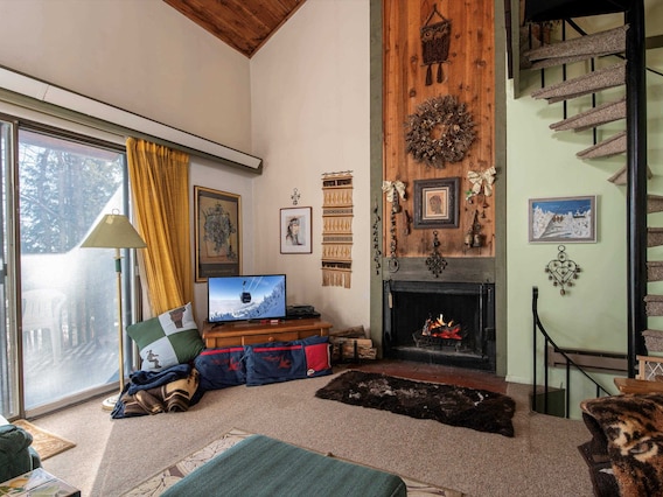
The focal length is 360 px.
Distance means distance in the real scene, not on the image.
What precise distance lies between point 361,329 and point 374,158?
6.42ft

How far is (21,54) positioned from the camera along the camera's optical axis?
103 inches

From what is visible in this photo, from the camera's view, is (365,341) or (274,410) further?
(365,341)

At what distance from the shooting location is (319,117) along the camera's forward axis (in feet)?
14.7

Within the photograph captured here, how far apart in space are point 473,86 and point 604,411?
131 inches

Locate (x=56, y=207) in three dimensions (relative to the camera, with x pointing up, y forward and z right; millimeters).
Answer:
(330, 2917, -2190)

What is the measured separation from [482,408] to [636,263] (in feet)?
4.73

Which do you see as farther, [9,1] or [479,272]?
[479,272]

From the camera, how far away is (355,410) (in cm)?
281

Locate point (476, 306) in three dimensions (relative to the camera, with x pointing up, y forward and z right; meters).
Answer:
(-0.59, 3.73, 1.49)

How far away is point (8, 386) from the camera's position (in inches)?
103

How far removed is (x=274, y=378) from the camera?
3408mm

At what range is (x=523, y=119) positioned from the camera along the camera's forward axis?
3.43 m

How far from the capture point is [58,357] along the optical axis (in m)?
2.94

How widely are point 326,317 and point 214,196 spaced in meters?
1.98

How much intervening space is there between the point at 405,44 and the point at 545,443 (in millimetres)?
3936

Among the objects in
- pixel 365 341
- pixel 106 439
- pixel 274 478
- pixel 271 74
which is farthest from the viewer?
pixel 271 74

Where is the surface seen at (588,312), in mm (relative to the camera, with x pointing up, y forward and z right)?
(-562, 3204, 2274)

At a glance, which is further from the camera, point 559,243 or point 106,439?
point 559,243

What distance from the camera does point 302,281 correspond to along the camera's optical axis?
4612 millimetres

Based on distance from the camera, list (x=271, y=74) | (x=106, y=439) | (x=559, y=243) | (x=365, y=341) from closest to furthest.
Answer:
(x=106, y=439) → (x=559, y=243) → (x=365, y=341) → (x=271, y=74)

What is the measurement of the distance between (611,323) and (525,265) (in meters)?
0.82

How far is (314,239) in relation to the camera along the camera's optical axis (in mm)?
4525
